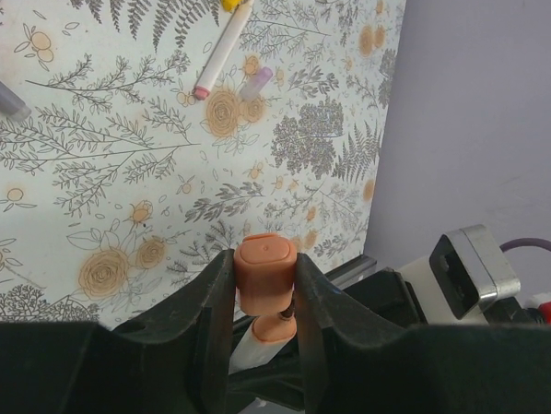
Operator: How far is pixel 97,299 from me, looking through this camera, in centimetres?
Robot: 28 cm
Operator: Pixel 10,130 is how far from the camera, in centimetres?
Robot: 21 cm
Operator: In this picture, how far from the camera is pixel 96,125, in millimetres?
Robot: 248 mm
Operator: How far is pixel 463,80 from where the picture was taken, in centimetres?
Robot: 58 cm
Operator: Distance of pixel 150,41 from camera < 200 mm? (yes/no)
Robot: no
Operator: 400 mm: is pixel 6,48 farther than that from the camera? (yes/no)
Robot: no
